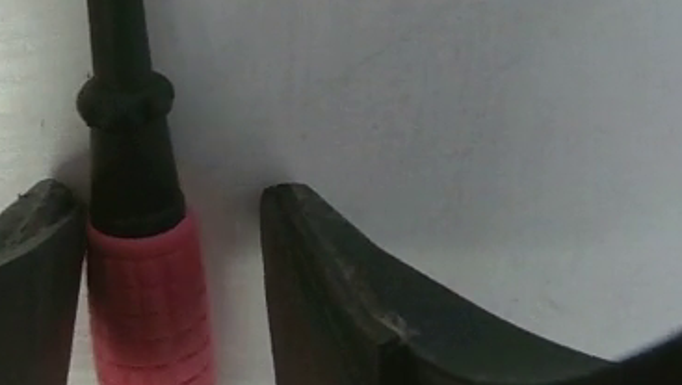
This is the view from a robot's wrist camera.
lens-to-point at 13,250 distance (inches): 3.9
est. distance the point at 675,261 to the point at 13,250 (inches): 5.0
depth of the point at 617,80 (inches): 5.8
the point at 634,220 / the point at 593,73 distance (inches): 1.3
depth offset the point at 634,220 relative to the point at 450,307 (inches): 2.8
